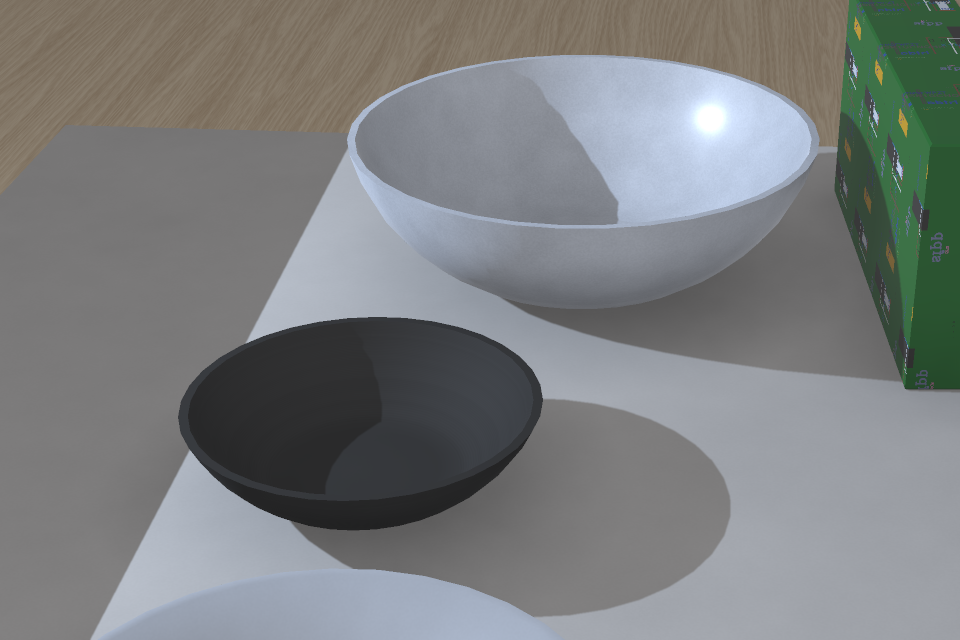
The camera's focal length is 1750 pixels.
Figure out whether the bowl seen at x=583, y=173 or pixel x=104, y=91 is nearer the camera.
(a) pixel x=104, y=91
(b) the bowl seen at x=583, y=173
b
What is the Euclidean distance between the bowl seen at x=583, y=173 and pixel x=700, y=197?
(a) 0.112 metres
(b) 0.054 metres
b
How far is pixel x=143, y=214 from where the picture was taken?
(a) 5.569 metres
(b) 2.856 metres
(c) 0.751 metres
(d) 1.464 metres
c
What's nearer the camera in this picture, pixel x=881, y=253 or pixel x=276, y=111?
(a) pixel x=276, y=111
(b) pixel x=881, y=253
b
